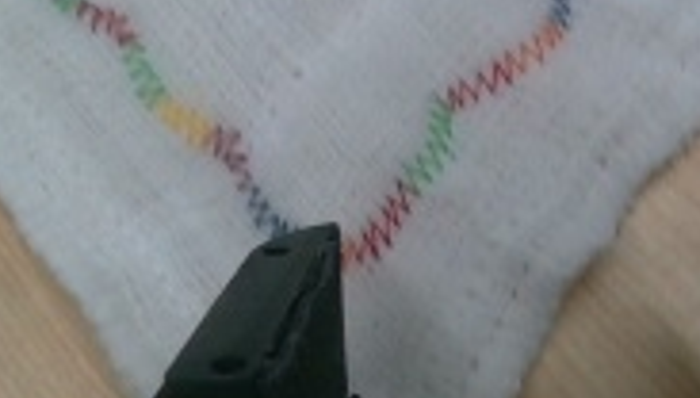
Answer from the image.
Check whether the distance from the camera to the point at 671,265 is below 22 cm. Yes.
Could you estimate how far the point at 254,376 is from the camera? It's 6.7 cm away.
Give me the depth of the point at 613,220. Around 11.9 cm.
